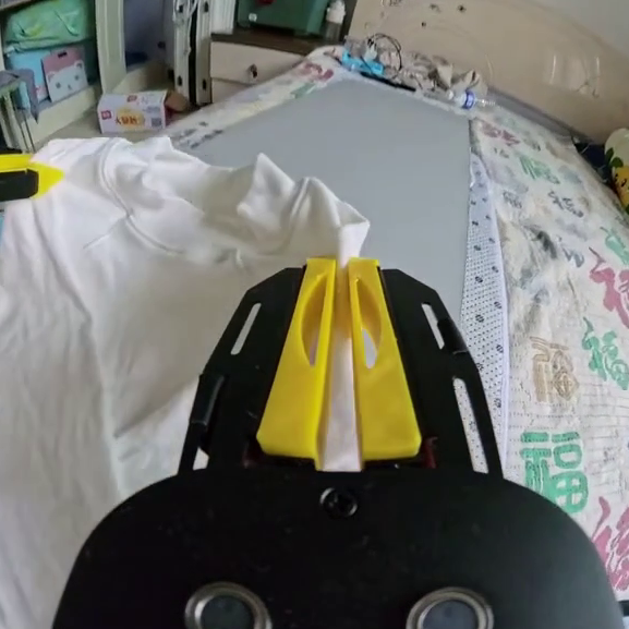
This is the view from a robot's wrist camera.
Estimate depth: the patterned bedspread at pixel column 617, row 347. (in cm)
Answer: 36.3 cm
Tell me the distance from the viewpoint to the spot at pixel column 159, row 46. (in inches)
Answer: 68.8 in
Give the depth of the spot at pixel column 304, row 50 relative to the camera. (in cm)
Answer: 115.0 cm
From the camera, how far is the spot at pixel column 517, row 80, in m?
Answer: 1.225 m
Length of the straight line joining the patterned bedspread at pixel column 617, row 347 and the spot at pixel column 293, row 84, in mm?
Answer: 1097 mm
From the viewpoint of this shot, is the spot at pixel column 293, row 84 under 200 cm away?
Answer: yes
